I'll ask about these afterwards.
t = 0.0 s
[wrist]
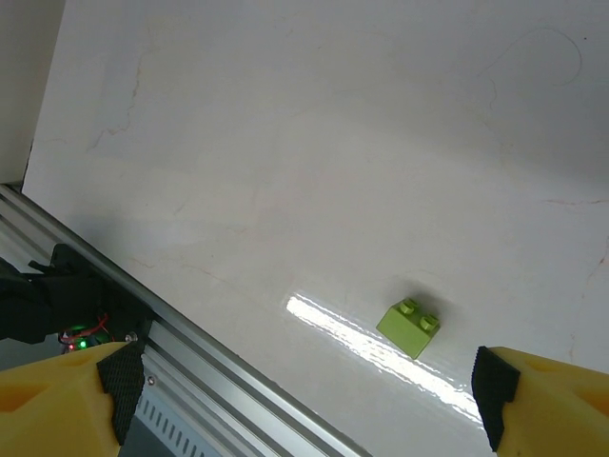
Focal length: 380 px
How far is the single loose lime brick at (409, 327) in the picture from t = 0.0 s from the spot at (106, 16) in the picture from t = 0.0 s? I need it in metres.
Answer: About 0.501 m.
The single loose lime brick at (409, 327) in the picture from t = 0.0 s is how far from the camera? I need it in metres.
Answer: Looks like 0.238 m.
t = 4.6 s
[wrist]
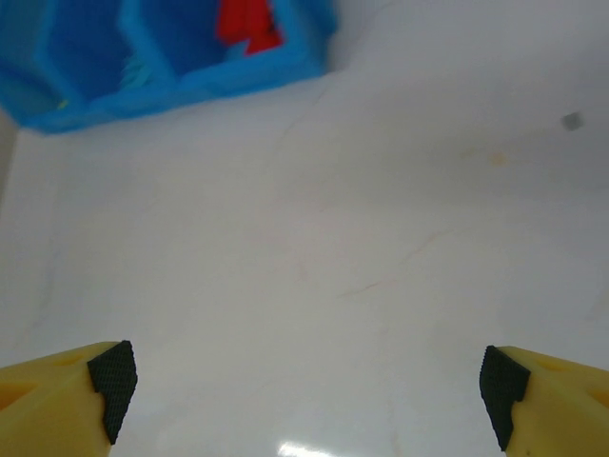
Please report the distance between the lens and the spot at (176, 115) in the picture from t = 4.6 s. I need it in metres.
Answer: About 0.435 m.
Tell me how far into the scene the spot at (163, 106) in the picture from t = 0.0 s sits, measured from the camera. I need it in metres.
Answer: I'd estimate 0.402 m.
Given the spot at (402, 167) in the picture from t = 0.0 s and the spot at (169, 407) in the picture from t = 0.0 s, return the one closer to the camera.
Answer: Going with the spot at (402, 167) in the picture from t = 0.0 s.
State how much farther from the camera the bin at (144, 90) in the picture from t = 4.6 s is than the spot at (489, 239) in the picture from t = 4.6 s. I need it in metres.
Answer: Depth difference is 0.135 m.
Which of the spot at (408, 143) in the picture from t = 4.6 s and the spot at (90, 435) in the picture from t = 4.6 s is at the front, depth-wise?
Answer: The spot at (90, 435) in the picture from t = 4.6 s.
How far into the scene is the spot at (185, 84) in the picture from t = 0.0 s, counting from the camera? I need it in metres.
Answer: Roughly 0.387 m.
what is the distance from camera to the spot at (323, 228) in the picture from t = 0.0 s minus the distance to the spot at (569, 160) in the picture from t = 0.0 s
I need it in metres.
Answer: That's about 0.081 m.
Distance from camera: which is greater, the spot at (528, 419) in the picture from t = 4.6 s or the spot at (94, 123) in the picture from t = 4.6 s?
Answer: The spot at (94, 123) in the picture from t = 4.6 s, it's more distant.
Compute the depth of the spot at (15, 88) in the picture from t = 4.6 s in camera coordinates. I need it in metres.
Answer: The depth is 0.498 m.
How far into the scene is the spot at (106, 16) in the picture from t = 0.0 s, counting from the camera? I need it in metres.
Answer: About 0.457 m from the camera.
